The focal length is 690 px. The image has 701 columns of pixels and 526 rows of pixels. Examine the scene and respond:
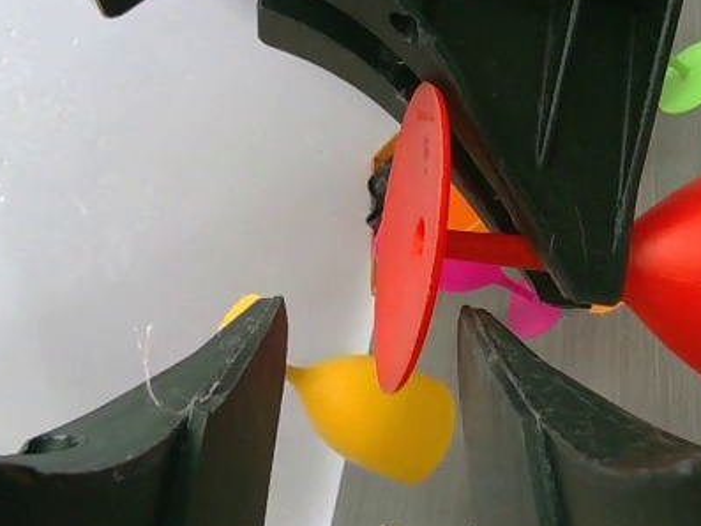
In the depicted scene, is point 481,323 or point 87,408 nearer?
point 481,323

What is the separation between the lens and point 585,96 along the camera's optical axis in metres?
0.162

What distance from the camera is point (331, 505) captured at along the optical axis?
32.33 inches

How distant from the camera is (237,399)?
98 mm

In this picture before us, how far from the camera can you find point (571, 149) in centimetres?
16.1

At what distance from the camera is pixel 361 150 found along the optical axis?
1.012 m

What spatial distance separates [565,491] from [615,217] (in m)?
0.111

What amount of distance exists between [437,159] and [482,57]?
3.3 centimetres

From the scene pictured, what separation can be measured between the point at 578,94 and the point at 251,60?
84.3 centimetres

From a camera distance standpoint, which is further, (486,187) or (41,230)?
(41,230)

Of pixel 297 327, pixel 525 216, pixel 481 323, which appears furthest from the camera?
pixel 297 327

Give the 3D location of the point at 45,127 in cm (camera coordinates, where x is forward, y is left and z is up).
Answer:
(77.0, 33.6, 14.9)

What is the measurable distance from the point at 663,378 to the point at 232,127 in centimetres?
61.0

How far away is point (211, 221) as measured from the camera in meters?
0.849

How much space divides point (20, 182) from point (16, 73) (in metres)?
0.129

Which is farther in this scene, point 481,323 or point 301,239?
point 301,239

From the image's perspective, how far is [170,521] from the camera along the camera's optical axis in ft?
0.223

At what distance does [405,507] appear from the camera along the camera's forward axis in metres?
0.694

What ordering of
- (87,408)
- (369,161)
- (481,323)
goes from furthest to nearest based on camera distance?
(369,161) → (87,408) → (481,323)

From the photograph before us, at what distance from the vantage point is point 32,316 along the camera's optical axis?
0.713 metres

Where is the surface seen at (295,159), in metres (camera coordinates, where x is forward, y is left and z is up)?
(0.943, 0.074, 0.141)

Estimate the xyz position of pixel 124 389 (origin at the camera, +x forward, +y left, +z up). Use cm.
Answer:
(74.1, 23.7, -13.2)

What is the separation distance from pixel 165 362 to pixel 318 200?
0.306m
